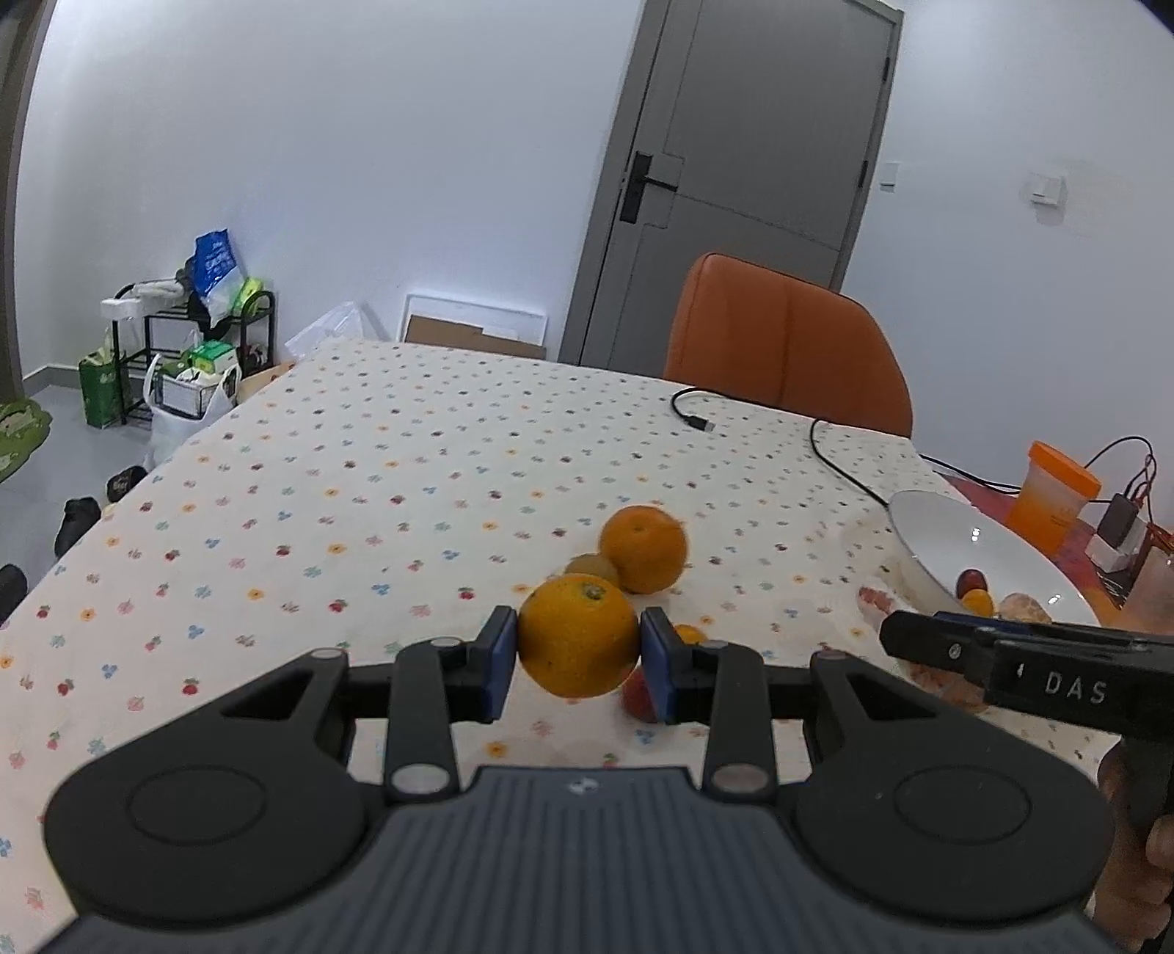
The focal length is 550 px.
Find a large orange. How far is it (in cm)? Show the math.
Pixel: (646, 544)
Edge pixels: (621, 509), (671, 585)
Apparent size = √((671 − 621)² + (585 − 509)²) = 91 px
True size ≈ 4.2 cm
Distance from the camera = focal length × true size / apparent size = 550 × 4.2 / 91 = 25.4 cm
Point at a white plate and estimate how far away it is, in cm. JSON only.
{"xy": [947, 538], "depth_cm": 35.7}
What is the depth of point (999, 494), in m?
0.576
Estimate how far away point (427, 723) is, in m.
0.072
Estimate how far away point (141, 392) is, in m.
1.509
